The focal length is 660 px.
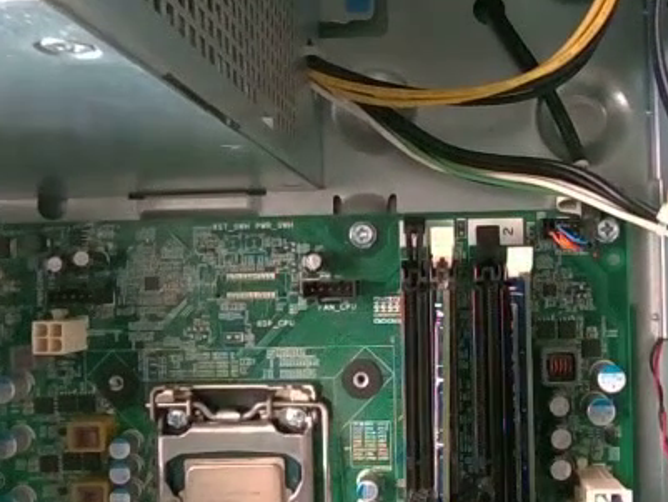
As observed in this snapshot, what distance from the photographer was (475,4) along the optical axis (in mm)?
205

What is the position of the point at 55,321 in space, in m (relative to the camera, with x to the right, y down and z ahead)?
(-0.080, 0.020, 0.199)

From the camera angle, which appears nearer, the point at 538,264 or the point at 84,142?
the point at 84,142

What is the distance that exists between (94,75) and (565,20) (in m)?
0.162

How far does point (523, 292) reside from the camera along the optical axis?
17.4 centimetres

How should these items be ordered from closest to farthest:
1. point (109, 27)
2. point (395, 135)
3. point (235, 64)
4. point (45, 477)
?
point (109, 27)
point (235, 64)
point (395, 135)
point (45, 477)

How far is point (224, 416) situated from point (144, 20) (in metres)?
0.141

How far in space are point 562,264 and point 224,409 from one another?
10.9 centimetres

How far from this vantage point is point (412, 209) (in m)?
0.205

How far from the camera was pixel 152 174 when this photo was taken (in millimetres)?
176

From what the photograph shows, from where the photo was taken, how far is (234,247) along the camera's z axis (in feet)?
0.672

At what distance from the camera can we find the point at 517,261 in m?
0.172

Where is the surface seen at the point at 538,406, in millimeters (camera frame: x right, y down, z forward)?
(58, 44, 182)

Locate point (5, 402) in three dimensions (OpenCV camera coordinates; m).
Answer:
(-0.100, 0.047, 0.213)

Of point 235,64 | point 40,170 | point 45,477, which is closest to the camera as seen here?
point 235,64

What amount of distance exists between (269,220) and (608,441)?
0.390 feet

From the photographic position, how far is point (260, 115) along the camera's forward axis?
0.135 m

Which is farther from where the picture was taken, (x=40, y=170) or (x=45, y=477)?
(x=45, y=477)

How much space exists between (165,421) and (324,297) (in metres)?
0.061

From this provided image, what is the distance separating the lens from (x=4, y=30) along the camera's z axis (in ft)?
0.228

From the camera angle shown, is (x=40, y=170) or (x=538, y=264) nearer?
(x=40, y=170)

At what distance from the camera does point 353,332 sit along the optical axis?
19.8 cm

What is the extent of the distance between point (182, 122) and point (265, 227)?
92 mm
